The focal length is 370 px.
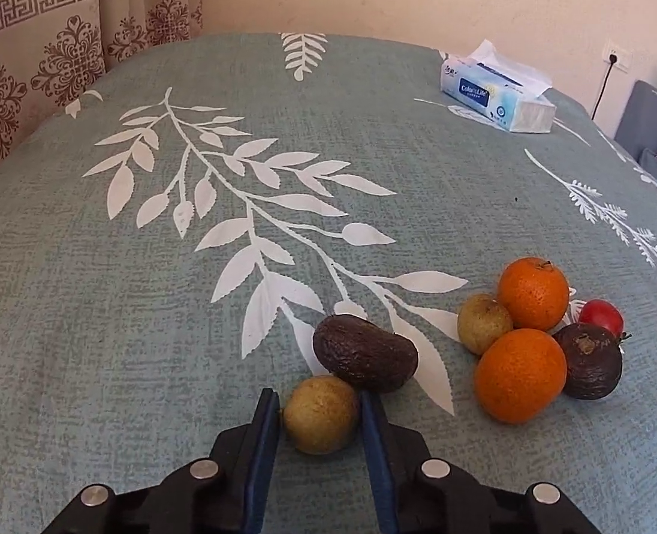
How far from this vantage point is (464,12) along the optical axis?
3.068ft

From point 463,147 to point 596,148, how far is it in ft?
0.929

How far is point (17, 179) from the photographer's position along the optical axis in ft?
0.640

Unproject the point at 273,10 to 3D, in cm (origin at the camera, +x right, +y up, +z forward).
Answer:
(-15.5, 77.4, 90.5)

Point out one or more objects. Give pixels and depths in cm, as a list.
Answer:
- dark fruit (590, 360): 13.4 cm
- small yellow-brown fruit (322, 414): 10.7 cm
- dark avocado (364, 353): 11.7 cm

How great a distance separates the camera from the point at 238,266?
17.6 centimetres

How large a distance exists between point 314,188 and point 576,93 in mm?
1500

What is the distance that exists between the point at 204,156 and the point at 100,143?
0.094m

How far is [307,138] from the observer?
0.275m

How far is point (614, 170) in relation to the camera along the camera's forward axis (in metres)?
0.364

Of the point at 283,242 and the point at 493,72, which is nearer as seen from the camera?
the point at 283,242

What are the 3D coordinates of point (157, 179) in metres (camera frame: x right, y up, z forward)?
(-0.110, 0.059, 0.217)

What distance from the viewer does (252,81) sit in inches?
14.25

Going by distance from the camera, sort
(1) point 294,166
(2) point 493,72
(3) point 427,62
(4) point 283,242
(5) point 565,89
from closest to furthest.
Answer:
(4) point 283,242 < (1) point 294,166 < (2) point 493,72 < (3) point 427,62 < (5) point 565,89

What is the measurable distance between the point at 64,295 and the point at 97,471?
3.49 inches

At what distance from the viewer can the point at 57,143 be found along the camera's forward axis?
0.777 ft

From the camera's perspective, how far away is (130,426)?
11.1 centimetres

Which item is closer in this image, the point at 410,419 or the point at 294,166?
the point at 410,419
